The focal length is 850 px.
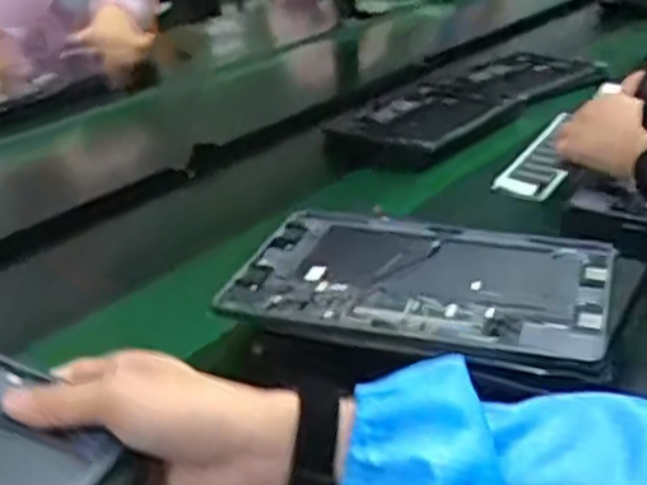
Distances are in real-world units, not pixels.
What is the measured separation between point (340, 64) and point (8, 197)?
2.275ft

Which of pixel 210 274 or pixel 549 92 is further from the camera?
pixel 549 92

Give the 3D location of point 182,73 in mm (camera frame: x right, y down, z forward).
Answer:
(-241, -290, 1477)

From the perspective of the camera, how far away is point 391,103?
110.3 centimetres

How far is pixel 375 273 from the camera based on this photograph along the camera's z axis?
605 millimetres

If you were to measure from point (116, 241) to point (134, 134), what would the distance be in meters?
0.655

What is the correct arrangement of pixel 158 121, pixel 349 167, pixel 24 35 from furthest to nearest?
1. pixel 24 35
2. pixel 158 121
3. pixel 349 167

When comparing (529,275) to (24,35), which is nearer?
(529,275)

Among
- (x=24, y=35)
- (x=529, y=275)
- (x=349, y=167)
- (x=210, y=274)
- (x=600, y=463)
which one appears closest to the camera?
(x=600, y=463)

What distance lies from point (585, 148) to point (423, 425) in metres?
0.521

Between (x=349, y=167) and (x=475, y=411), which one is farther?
(x=349, y=167)

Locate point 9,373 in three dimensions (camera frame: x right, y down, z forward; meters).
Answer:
(-0.166, 0.069, 0.455)

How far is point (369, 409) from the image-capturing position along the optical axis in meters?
0.417

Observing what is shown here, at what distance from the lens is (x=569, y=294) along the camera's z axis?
0.565 m

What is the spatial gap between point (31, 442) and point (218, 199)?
0.466 meters

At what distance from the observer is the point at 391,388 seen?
1.403ft

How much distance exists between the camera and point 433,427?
0.400 metres

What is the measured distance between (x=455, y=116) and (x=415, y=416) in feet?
2.506

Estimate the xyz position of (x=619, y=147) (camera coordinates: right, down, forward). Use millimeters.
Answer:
(292, -94, 833)

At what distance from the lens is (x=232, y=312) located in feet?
1.848

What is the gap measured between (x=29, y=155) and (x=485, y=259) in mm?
1106

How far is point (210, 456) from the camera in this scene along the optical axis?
1.337 ft

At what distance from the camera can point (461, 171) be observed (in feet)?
3.357
